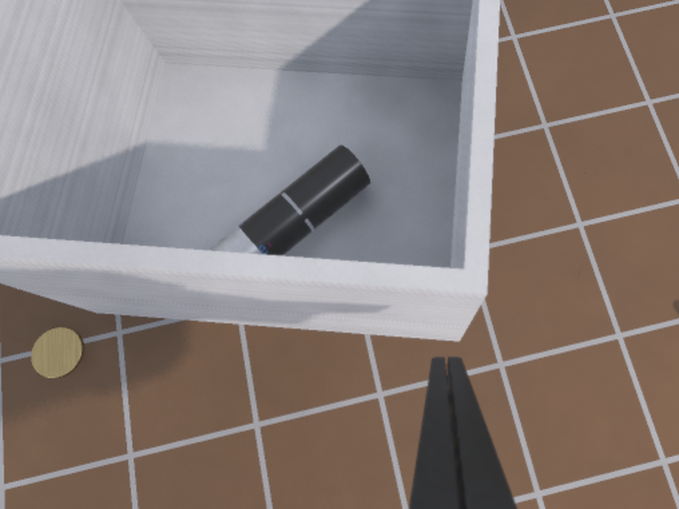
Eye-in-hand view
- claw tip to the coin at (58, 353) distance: 17.7 cm.
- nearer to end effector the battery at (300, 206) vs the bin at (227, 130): The battery.
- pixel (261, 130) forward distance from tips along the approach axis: 13.9 cm.
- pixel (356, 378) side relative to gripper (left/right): Left.
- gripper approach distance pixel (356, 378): 4.9 cm.
